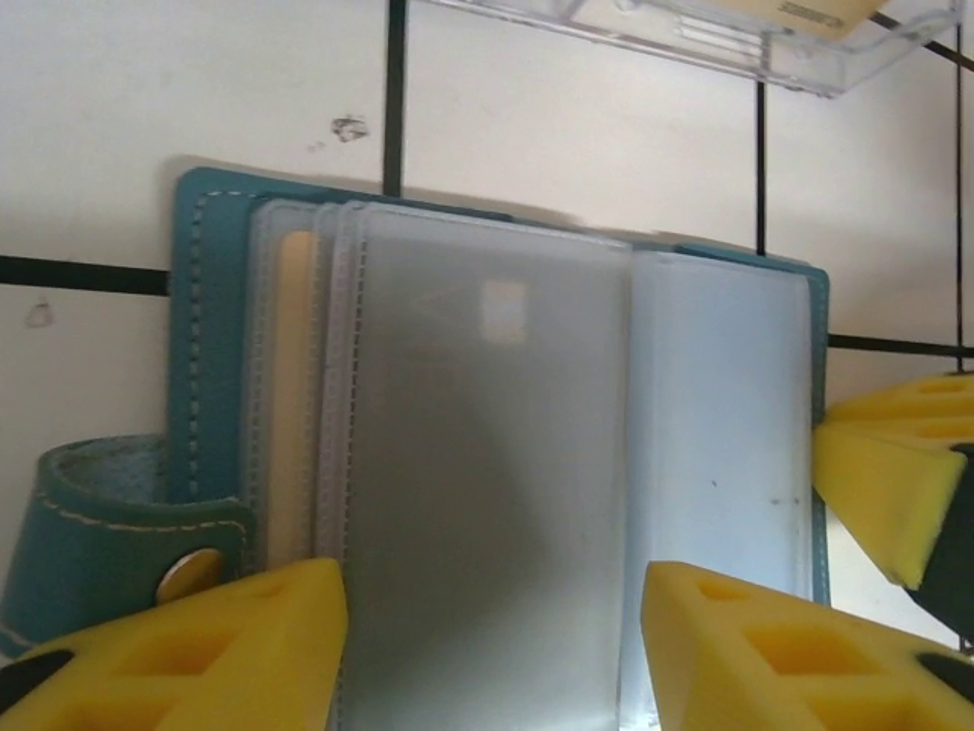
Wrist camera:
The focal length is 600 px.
(1) Are the gripper and the grey card near 487,457 aligned to within 3 centimetres?
Solution: Yes
(2) How far ahead, along the approach direction, is the grey card near 487,457 from the gripper fingers? No need to be exact. Spell it out.
Solution: Two centimetres
